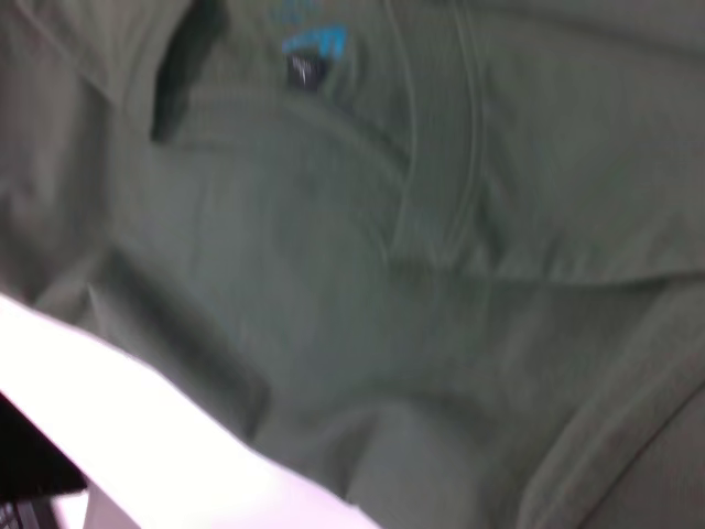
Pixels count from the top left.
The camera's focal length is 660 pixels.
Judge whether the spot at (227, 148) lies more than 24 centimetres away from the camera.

Yes.

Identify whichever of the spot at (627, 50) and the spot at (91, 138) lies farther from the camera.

The spot at (91, 138).

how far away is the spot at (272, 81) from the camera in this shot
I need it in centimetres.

About 31.0 centimetres.

